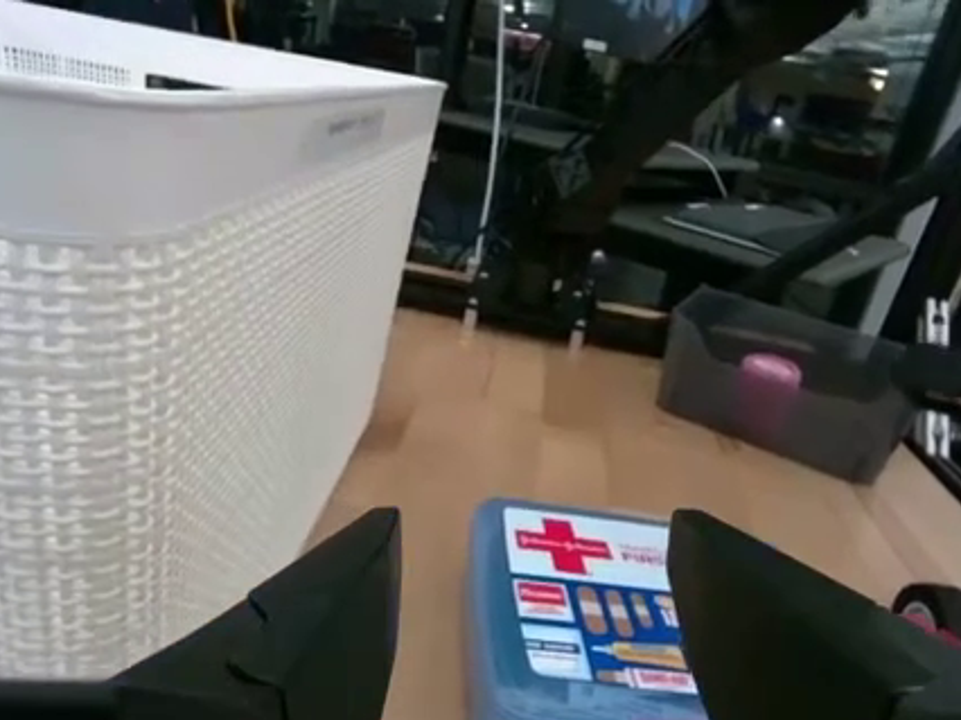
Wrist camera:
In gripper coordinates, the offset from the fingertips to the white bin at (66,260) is 3.1 in to the left, 1.5 in up and 1.3 in forward.
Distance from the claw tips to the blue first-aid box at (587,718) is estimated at 7.1 in.
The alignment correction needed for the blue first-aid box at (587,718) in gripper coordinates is 1.4 in to the right and 5.4 in down.
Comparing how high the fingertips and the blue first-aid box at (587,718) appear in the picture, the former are higher.
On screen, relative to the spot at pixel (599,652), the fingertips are higher.
